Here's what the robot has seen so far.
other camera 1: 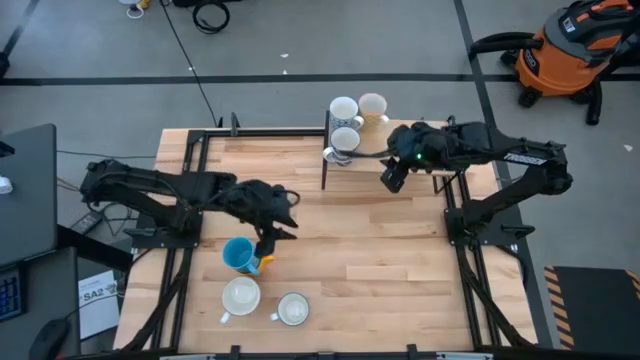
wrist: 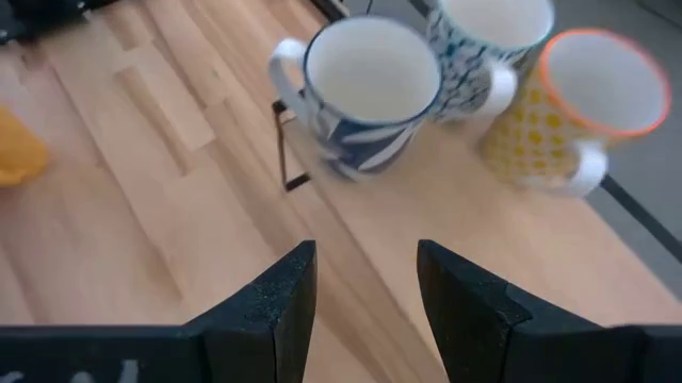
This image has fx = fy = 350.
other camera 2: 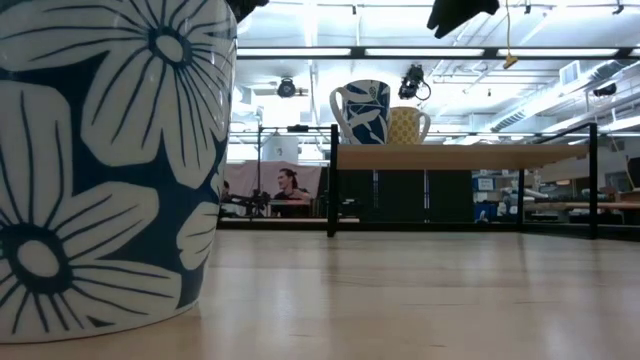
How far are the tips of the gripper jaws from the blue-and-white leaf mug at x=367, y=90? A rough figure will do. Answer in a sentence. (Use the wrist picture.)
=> The gap from the gripper tips to the blue-and-white leaf mug at x=367, y=90 is around 0.14 m.
